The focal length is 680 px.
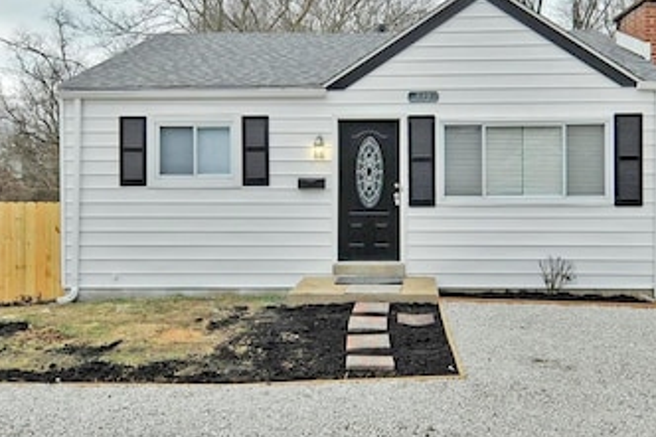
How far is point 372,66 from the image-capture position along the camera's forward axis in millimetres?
8915

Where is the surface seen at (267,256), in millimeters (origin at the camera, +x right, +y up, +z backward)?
(-795, -485, -9310)

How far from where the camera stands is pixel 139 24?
22.6 metres

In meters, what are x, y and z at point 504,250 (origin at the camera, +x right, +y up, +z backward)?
(2.34, -0.41, -8.86)

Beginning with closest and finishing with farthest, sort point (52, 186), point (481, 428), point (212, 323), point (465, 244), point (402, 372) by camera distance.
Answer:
point (481, 428) < point (402, 372) < point (212, 323) < point (465, 244) < point (52, 186)

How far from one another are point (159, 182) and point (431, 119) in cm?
379

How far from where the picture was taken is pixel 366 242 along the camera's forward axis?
9.15 metres

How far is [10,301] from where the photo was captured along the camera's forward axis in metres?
10.2

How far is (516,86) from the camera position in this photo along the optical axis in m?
8.67

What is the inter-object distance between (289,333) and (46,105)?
2176cm

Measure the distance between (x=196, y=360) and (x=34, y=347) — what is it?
1.78 meters

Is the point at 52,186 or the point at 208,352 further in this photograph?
the point at 52,186

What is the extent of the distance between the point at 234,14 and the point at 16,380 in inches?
739

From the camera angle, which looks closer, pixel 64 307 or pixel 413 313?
pixel 413 313

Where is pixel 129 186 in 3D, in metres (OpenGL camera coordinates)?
(-2.68, 0.45, -9.42)

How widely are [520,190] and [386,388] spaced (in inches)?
174

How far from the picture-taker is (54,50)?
2504cm

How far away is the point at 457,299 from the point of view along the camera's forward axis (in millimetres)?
8405

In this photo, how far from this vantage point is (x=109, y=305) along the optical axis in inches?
354

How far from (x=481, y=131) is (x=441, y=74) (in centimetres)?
93

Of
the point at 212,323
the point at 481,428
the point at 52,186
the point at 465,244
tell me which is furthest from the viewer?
the point at 52,186

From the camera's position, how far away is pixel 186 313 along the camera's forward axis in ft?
26.8
